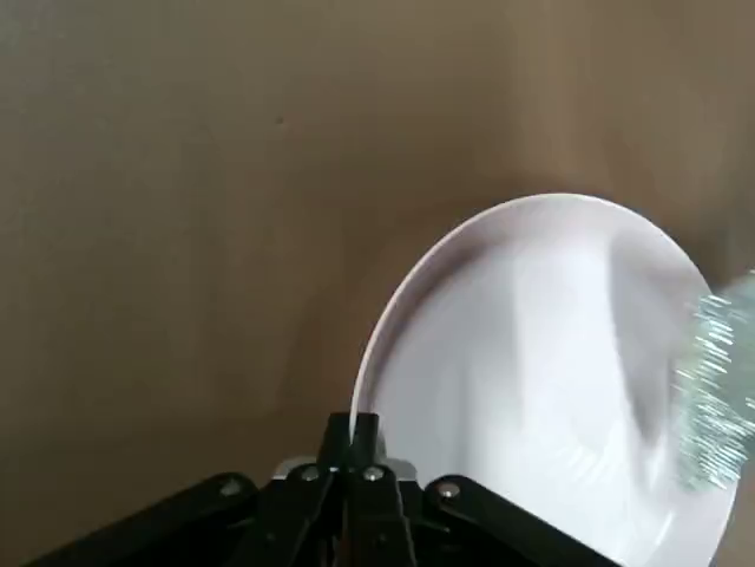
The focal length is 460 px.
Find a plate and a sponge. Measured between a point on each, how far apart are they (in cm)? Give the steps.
Plate: pixel (542, 379), depth: about 18.5 cm
Sponge: pixel (719, 396), depth: about 18.8 cm
Difference in the image plane: about 7.6 cm
Depth difference = 18.8 - 18.5 = 0.3 cm
Distance = sqrt(difference in the image plane^2 + depth difference^2) = sqrt(7.6^2 + 0.3^2) = 7.6 cm
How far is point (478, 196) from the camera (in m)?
0.19
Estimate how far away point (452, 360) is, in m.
0.17
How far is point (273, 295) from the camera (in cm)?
16.0
